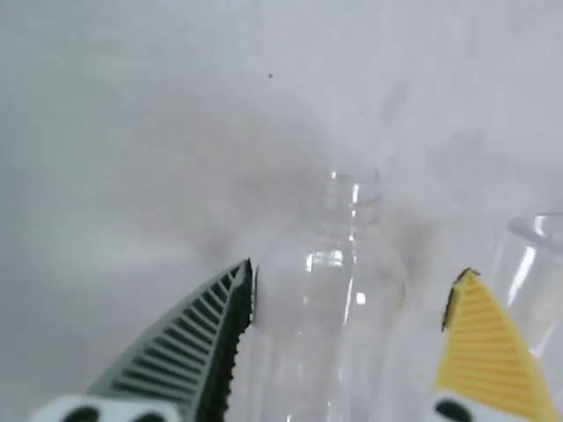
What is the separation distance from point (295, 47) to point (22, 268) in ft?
0.371

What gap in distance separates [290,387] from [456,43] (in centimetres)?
12.3

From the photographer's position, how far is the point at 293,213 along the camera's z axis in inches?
4.88

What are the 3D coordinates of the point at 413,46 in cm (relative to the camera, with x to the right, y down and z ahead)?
(3.5, -4.5, 10.7)

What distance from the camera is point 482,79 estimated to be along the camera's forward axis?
0.360 ft

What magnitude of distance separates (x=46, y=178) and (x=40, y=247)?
24 mm

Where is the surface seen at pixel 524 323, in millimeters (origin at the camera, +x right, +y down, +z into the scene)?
(83, 38, 137)

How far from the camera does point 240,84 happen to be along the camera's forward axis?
111mm

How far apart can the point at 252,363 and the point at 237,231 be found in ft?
0.162

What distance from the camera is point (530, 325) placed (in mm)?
137

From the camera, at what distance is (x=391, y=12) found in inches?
4.11

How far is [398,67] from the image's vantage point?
0.358 feet

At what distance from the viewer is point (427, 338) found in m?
0.139

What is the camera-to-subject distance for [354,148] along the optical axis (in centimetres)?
11.7

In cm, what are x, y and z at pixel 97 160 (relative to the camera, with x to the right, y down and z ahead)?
(-5.5, -1.6, 12.0)

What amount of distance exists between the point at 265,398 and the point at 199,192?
81 millimetres

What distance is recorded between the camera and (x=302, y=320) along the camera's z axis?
13.4 centimetres

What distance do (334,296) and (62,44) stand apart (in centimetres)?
10.9
